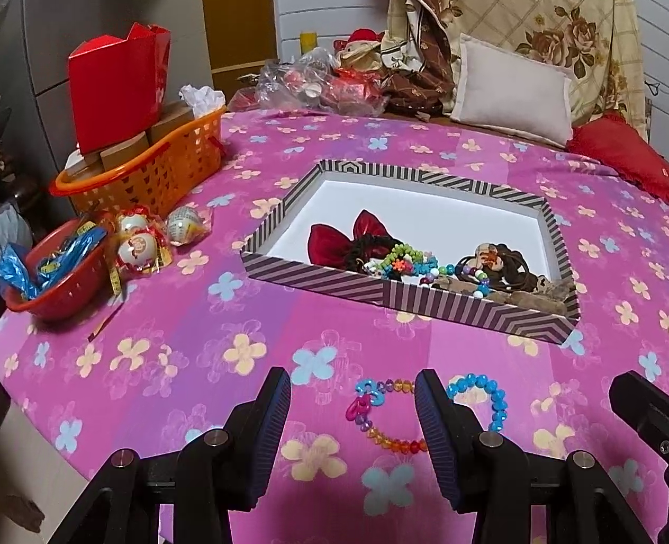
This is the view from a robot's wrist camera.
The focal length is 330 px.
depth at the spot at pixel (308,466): 19.2 centimetres
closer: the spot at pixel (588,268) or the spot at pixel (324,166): the spot at pixel (588,268)
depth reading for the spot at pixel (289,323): 28.8 centimetres
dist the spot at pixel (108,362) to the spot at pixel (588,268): 55.9 centimetres
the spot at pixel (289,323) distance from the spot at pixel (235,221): 20.1 centimetres
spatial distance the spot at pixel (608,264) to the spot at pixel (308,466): 43.8 centimetres
